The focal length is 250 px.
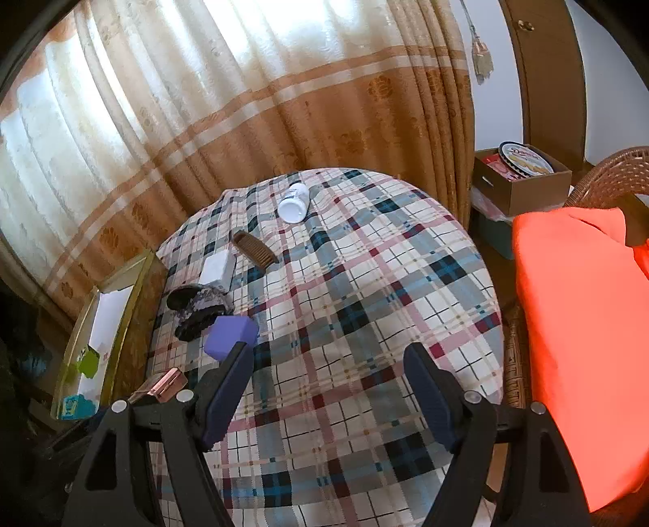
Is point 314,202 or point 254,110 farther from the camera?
point 254,110

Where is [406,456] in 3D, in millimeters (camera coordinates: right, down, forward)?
(41, 93, 102)

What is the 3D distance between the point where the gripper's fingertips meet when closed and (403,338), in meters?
0.053

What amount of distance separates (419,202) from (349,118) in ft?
1.660

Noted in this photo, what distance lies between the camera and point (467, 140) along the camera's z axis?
604mm

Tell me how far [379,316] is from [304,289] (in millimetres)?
77

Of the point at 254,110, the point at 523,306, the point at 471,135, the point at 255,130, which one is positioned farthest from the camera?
the point at 471,135

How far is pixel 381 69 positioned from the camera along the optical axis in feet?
1.662

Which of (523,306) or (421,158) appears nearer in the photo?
(523,306)

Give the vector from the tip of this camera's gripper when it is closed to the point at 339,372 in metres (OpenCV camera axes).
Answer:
(0.007, 0.024, 0.026)

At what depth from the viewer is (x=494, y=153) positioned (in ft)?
2.394

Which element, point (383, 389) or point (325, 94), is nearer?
point (383, 389)

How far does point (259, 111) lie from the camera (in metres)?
0.453

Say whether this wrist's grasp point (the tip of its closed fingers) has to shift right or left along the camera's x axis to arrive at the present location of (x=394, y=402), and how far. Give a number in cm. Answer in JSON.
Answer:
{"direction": "right", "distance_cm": 3.7}

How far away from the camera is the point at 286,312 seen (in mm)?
213

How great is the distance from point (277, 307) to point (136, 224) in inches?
24.41

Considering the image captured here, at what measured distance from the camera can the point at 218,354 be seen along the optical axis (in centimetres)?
18.2

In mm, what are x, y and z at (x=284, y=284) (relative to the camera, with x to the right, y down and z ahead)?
(-40, 5, 237)

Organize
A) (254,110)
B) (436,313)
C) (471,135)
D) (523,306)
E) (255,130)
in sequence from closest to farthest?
1. (436,313)
2. (523,306)
3. (254,110)
4. (255,130)
5. (471,135)

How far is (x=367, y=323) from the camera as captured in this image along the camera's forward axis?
0.172m

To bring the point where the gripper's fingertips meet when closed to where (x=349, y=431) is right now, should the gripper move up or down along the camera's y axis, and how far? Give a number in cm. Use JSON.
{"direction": "down", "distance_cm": 5.1}

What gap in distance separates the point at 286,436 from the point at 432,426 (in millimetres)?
101

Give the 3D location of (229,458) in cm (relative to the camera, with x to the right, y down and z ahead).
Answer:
(-7.0, 12.8, 13.3)

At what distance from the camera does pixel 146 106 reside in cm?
38.0

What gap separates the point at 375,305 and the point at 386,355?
41mm

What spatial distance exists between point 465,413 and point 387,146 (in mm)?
786

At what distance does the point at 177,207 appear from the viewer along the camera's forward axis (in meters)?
0.579
